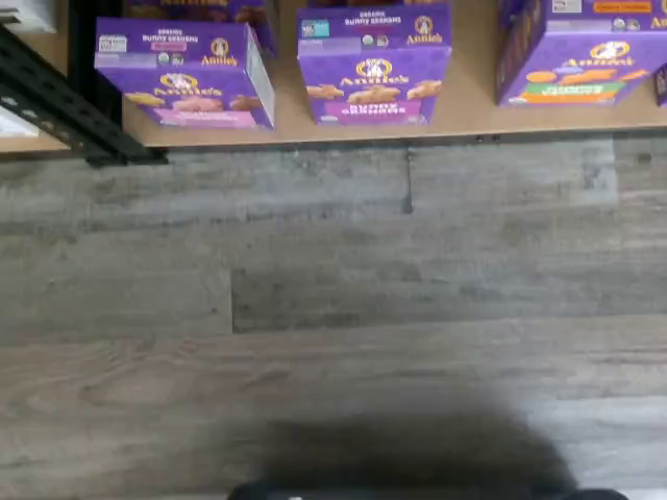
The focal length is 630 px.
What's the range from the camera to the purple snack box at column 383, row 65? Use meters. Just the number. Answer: 0.589
